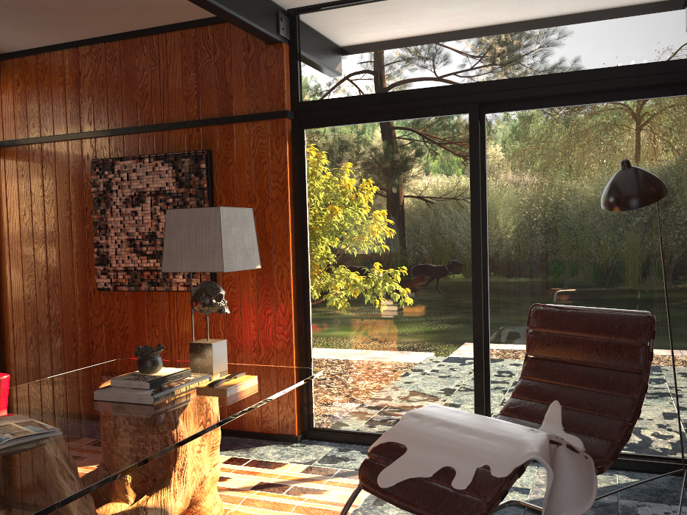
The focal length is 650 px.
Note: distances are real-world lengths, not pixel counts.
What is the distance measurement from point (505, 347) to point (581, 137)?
117 centimetres

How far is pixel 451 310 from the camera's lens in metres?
3.61

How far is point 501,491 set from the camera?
78.2 inches

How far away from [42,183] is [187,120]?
4.14 ft

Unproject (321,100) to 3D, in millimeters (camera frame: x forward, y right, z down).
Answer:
(3835, -129, -916)

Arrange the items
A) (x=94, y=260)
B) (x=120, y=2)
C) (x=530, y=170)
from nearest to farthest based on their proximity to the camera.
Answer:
(x=530, y=170), (x=120, y=2), (x=94, y=260)

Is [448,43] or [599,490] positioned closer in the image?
[599,490]

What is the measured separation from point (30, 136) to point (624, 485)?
430 cm

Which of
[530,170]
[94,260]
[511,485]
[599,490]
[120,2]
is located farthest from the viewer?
[94,260]

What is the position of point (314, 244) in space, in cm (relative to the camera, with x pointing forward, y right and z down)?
(391, -17, -8)

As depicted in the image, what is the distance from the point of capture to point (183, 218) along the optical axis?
2808mm

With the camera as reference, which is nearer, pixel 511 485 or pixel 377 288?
pixel 511 485

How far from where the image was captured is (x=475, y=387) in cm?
357

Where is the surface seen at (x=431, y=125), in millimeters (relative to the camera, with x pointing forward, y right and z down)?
(3610, 484, -730)

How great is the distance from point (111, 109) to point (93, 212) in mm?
689

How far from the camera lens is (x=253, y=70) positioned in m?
3.92

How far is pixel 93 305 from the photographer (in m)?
4.46

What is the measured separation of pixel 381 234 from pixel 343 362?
0.80 m

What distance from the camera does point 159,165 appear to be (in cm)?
412

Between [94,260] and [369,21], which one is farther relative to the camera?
[94,260]

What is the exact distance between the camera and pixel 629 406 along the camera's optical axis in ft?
8.44

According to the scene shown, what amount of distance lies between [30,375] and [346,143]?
2.86 metres

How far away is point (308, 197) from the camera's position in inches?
154
